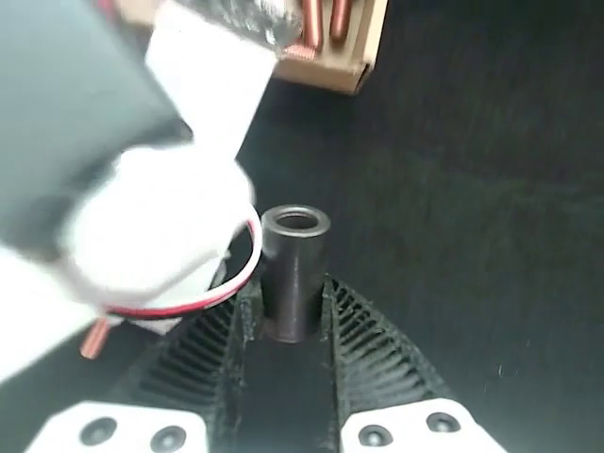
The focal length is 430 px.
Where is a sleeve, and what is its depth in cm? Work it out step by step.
Location: (293, 269)
Endpoints: (293, 343), (296, 204)
Apparent size = √((296 - 293)² + (343 - 204)²) = 139 px
Actual size ≈ 4.2 cm
Distance = focal length × actual size / apparent size = 430 × 4.2 / 139 = 13.0 cm
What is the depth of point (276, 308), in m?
0.12
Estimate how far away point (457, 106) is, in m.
0.24
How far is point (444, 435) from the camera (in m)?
0.07
